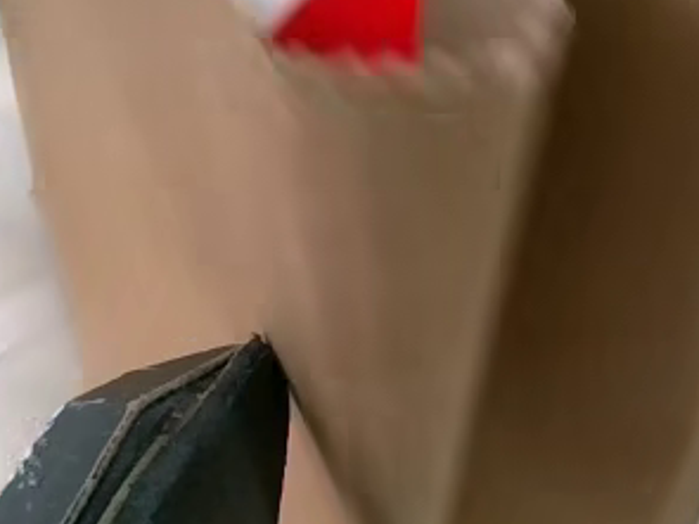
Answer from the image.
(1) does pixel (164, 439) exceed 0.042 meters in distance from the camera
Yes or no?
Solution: Yes
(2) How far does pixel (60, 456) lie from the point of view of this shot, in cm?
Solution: The camera is 7.1 centimeters from pixel (60, 456).
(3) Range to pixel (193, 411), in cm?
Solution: It's 7.7 centimeters away.
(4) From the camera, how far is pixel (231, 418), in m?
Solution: Somewhere near 0.079 meters.
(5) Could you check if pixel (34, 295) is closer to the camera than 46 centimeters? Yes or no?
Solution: Yes
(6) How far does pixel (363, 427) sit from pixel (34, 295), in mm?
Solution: I get 204 millimeters.
